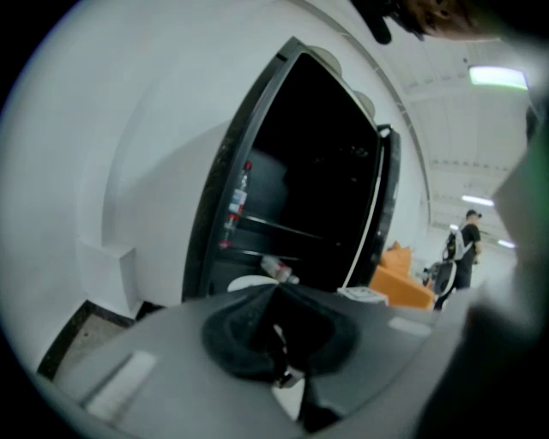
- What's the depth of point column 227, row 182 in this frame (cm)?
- The depth is 14 centimeters.
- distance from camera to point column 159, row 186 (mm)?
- Approximately 358 millimeters.
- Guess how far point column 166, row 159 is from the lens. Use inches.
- 14 inches from the camera.
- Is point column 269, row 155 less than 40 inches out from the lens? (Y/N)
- Y
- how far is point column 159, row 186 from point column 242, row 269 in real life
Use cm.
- Straight line: 44 centimeters.
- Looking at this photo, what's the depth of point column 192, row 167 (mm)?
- Estimated at 400 millimeters.
